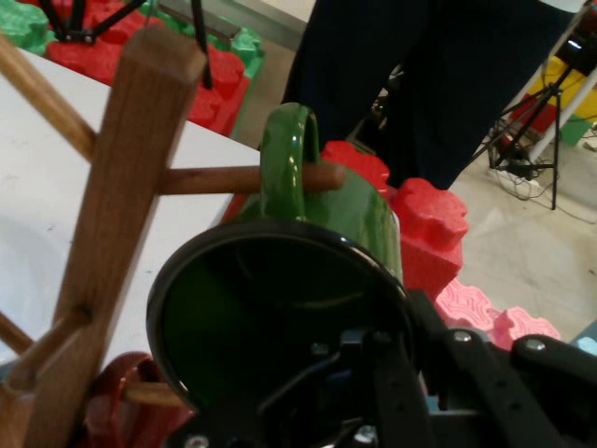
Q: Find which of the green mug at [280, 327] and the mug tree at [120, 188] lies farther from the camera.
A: green mug
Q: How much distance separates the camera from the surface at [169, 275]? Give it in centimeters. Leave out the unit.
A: 16.3
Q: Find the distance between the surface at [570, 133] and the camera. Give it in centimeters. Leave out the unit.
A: 317.2
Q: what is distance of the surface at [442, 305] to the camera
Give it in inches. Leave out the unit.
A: 40.8
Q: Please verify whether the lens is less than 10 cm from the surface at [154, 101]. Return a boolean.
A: false
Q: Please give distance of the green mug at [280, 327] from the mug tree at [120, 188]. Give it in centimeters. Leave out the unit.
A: 8.0
